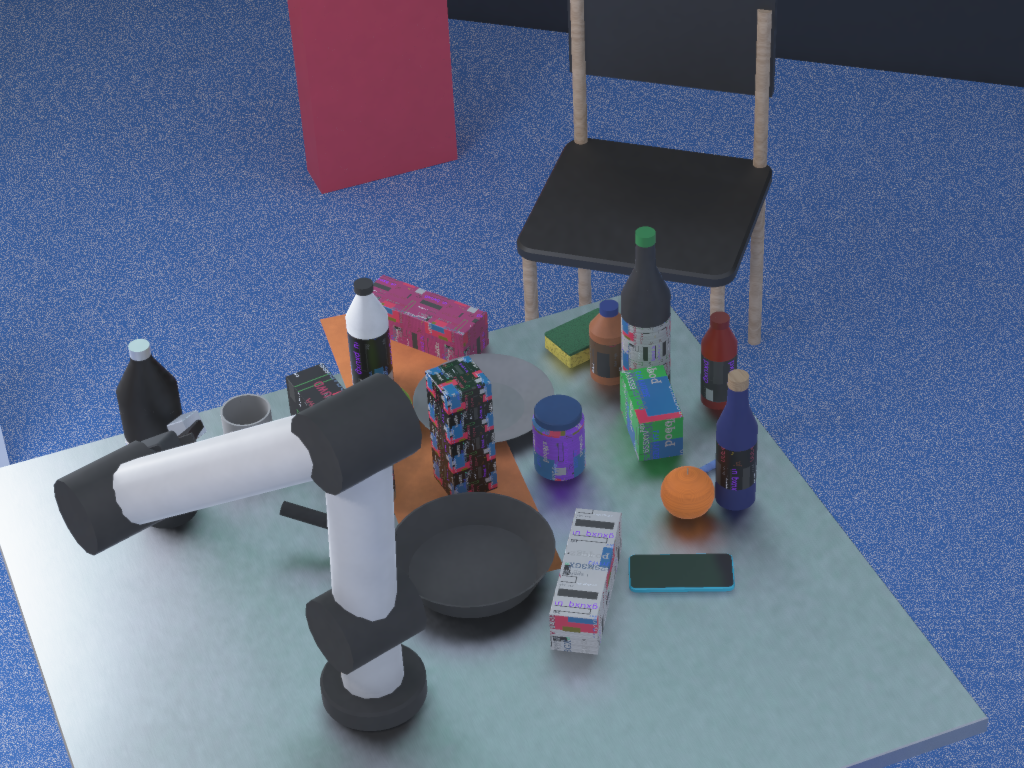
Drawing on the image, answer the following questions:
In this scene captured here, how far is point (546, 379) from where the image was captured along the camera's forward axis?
356.9 cm

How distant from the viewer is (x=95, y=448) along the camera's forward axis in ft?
11.555

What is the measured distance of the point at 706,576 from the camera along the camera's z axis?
10.611 feet

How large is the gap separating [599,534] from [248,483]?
1.989ft

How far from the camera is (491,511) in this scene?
131.41 inches

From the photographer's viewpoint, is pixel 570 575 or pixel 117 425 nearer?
pixel 570 575

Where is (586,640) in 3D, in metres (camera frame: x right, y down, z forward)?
(0.102, 0.352, 3.121)

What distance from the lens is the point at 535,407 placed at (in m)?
3.377

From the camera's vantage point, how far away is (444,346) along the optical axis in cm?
363.7

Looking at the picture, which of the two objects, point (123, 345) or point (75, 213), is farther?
point (75, 213)

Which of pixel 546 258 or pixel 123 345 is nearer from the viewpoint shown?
pixel 546 258

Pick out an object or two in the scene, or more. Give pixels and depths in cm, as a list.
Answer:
- bottle [368,334]: 350.0 cm
- jar [559,438]: 335.7 cm

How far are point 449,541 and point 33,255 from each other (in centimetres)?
229.8

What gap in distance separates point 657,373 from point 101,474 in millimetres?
941

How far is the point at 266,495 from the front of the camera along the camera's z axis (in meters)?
3.420

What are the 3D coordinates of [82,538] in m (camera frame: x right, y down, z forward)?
(-0.560, 0.201, 2.968)

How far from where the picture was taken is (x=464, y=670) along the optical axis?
3123 millimetres

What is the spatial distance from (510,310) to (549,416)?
5.643 ft
